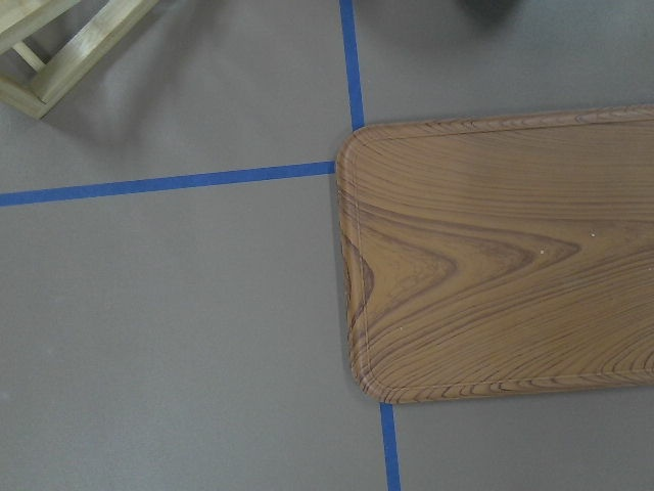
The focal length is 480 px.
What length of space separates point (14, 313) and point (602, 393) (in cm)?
47.4

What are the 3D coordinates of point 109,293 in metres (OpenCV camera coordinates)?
(-0.175, 0.036, 0.382)

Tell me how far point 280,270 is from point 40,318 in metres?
0.198

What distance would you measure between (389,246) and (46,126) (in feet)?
0.965

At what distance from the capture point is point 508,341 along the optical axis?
1.207 ft

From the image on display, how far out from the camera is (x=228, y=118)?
385 mm

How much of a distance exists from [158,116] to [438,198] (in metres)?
0.234

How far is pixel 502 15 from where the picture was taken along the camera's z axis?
1.258 feet

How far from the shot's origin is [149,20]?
1.269 ft

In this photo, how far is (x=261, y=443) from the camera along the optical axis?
0.377 m

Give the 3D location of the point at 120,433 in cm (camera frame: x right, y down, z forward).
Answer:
(-16.6, 14.8, 37.9)

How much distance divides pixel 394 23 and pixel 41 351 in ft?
1.277

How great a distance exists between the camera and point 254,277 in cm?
38.1

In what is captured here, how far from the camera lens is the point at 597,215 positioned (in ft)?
1.210

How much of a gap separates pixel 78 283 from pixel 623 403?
1.459ft

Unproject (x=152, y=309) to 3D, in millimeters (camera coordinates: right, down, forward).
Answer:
(-140, 49, 382)

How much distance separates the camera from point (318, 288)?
380 mm

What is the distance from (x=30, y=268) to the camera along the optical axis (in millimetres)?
383
